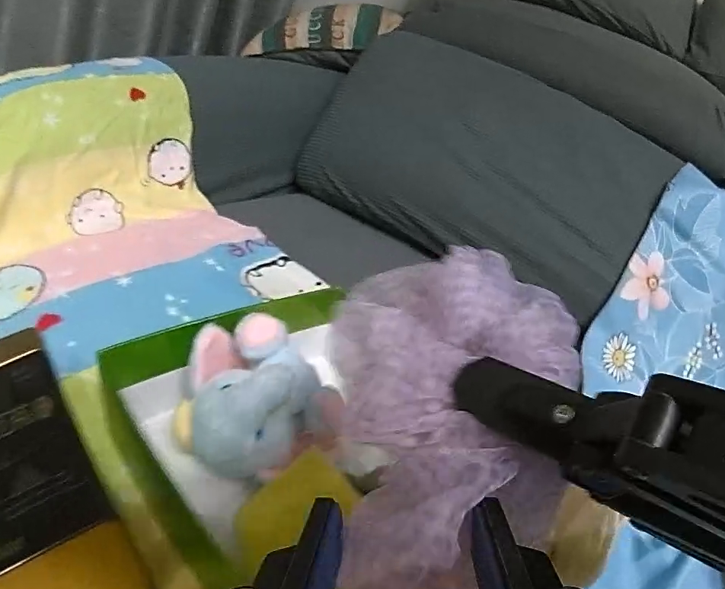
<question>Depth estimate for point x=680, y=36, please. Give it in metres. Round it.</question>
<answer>0.65 m</answer>
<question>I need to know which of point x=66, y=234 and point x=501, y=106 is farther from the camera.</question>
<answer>point x=501, y=106</answer>
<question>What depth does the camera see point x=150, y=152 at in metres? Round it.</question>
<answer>0.58 m</answer>
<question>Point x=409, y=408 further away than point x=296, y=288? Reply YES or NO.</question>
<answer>NO</answer>
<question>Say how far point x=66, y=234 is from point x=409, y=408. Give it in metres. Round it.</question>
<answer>0.53 m</answer>
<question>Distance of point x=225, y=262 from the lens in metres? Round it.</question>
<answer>0.50 m</answer>
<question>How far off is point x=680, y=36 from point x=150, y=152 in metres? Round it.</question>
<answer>0.93 m</answer>
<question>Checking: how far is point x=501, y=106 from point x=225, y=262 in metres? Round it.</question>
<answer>0.47 m</answer>
